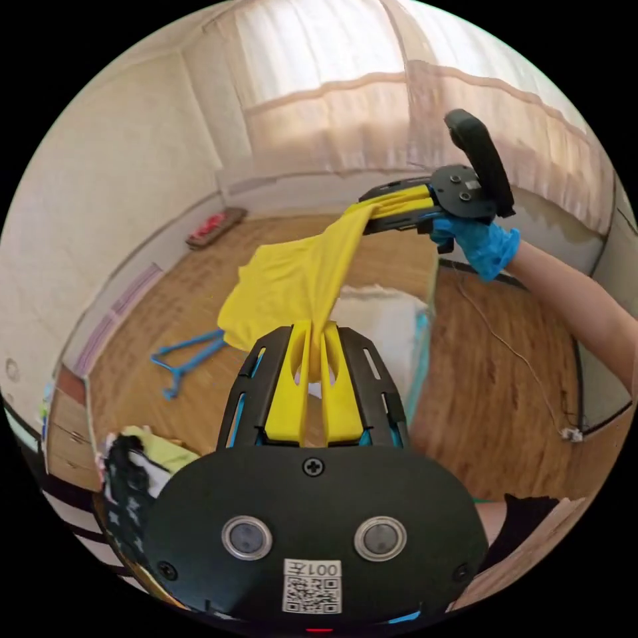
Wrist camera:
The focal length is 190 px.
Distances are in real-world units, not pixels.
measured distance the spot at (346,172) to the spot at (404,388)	133.3 centimetres
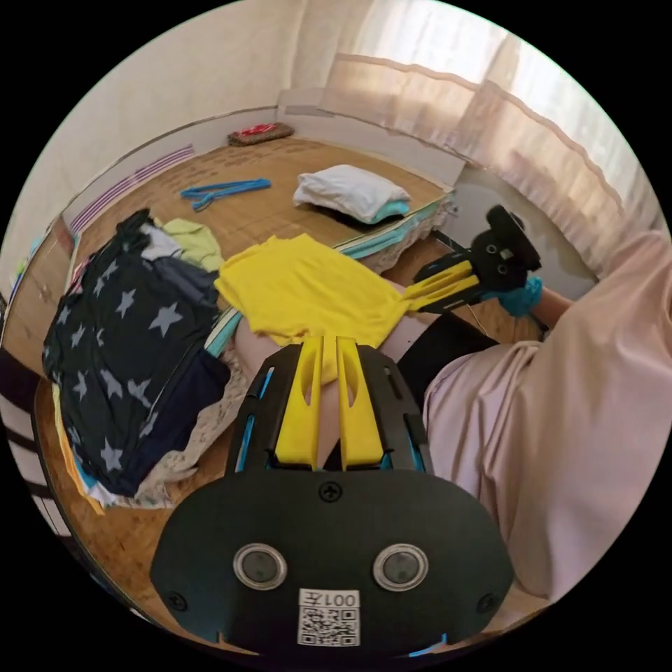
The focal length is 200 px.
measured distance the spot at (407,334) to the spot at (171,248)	69.2 centimetres
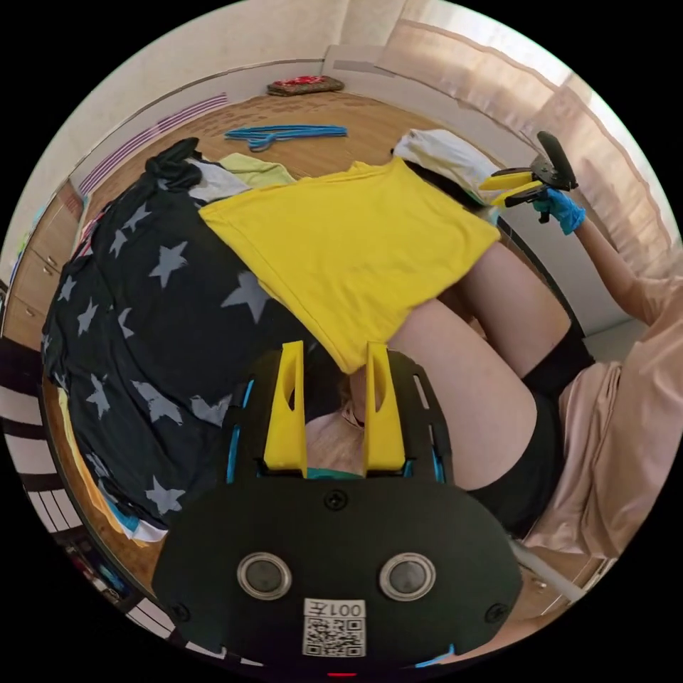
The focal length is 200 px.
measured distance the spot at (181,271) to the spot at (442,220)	45.9 centimetres
